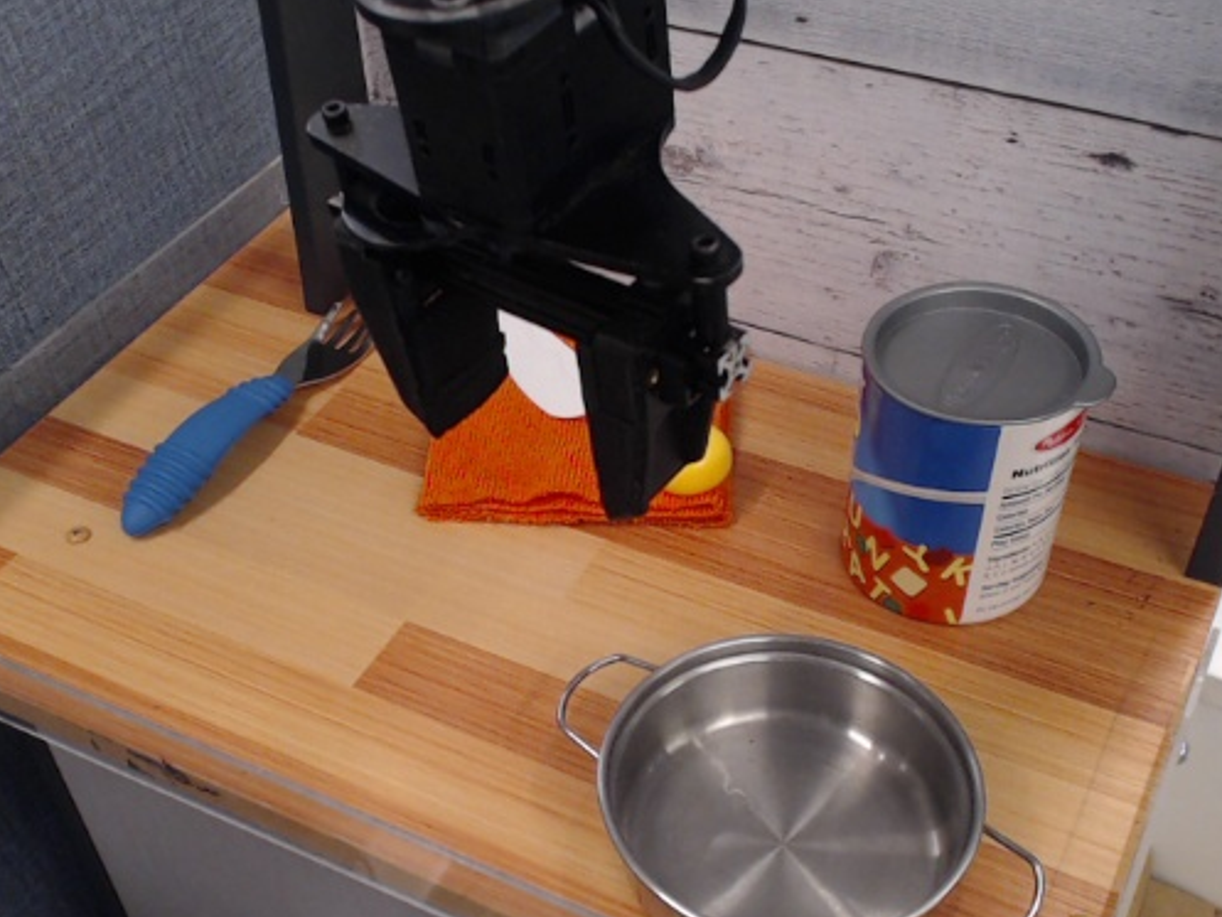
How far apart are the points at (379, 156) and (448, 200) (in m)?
0.025
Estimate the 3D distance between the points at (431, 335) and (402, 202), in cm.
3.0
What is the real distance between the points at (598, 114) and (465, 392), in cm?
8.5
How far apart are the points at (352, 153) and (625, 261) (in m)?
0.068
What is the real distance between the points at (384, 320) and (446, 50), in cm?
7.5
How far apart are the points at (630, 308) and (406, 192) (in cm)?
5.0
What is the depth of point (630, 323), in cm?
26.9
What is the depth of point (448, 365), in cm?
32.8
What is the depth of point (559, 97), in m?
0.258
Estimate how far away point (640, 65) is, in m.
0.272
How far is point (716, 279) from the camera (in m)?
0.253
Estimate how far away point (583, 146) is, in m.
0.269
